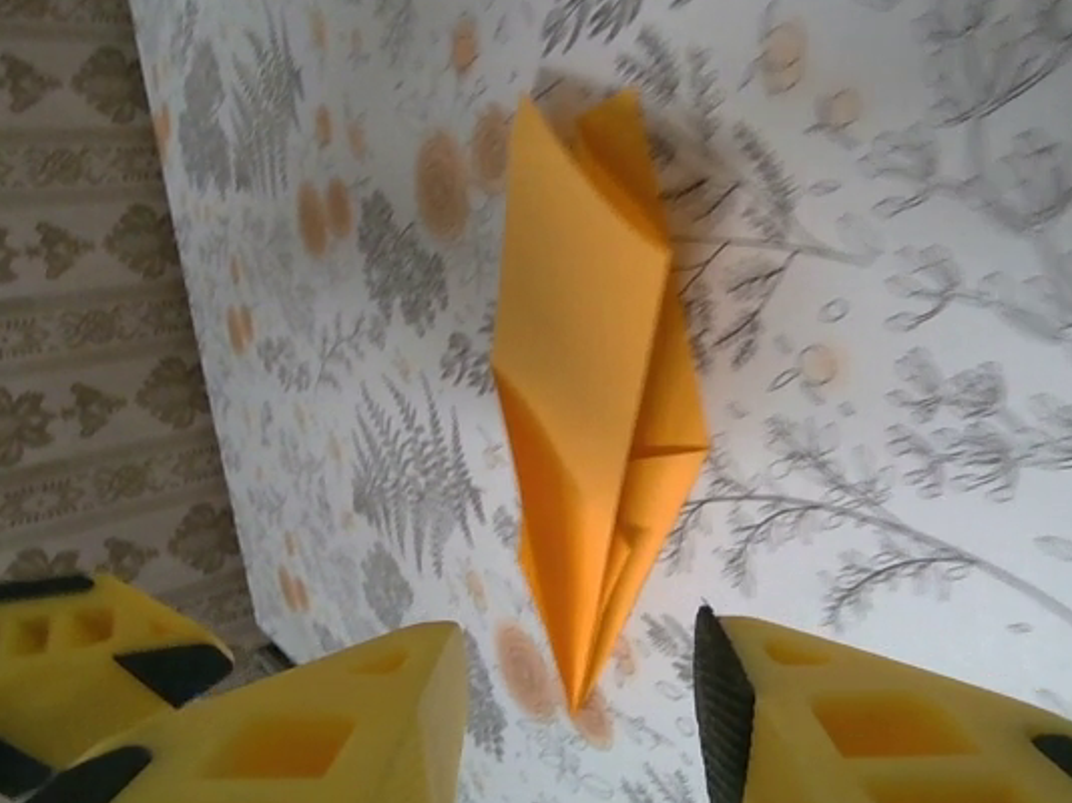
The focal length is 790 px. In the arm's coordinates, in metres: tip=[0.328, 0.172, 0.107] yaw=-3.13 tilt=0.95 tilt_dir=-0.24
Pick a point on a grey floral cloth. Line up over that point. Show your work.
Grey floral cloth: pixel (924, 85)
Spot straight below the gripper: (986, 464)
Error right in the picture ≈ -0.018 m
Error up in the picture ≈ 0.071 m
Picture right, in the arm's axes = (cos(yaw), sin(yaw)) = (cos(-3.13), sin(-3.13)) = (-1.000, -0.012)
Picture up, in the arm's axes = (-sin(yaw), cos(yaw)) = (0.012, -1.000)
Move = error right × picture right + error up × picture up = -0.018 × (-1.000, -0.012) + 0.071 × (0.012, -1.000) = (0.019, -0.071) m
Target = tip + move = (0.328, 0.172) + (0.019, -0.071) = (0.347, 0.101) m
Length of the move = √(0.019² + (-0.071)²) = 0.073 m
Lined up before the move (within 0.02 m)? 0.073 ≥ 0.02, so no
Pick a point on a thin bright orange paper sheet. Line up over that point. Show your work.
Thin bright orange paper sheet: pixel (595, 366)
Spot straight below the gripper: (986, 464)
Error right in the picture ≈ -0.099 m
Error up in the picture ≈ 0.003 m
Picture right, in the arm's axes = (cos(yaw), sin(yaw)) = (cos(-3.13), sin(-3.13)) = (-1.000, -0.012)
Picture up, in the arm's axes = (-sin(yaw), cos(yaw)) = (0.012, -1.000)
Move = error right × picture right + error up × picture up = -0.099 × (-1.000, -0.012) + 0.003 × (0.012, -1.000) = (0.099, -0.002) m
Target = tip + move = (0.328, 0.172) + (0.099, -0.002) = (0.427, 0.170) m
Length of the move = √(0.099² + (-0.002)²) = 0.099 m
Lined up before the move (within 0.02 m)? 0.099 ≥ 0.02, so no
